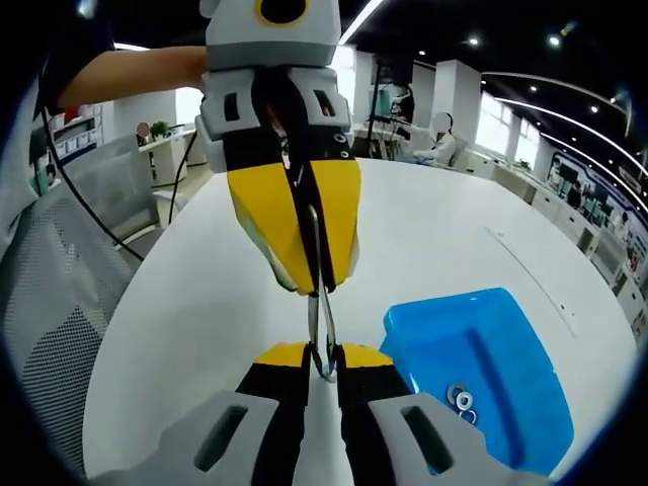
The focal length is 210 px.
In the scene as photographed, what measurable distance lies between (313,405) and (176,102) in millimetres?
5334

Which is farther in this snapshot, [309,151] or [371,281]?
[371,281]

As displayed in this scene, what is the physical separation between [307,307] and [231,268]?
0.095 metres

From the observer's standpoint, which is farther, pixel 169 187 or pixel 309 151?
pixel 169 187

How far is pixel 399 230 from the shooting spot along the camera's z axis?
30.3 centimetres

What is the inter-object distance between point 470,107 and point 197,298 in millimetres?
4713

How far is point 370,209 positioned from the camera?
1.165 feet

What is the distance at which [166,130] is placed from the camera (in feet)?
8.035

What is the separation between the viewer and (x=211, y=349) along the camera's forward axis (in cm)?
13.7

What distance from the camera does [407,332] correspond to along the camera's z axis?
5.17 inches

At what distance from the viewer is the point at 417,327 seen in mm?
132

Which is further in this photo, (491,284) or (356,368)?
(491,284)

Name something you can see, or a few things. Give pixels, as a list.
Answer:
- tweezers (318,304)

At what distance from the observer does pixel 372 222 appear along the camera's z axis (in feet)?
1.041

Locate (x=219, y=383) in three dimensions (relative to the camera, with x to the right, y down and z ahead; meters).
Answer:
(-0.076, 0.097, 0.116)

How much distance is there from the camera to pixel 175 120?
316.6 centimetres

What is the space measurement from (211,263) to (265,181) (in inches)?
7.41

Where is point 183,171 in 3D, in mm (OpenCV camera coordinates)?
(-2276, -1213, 2719)
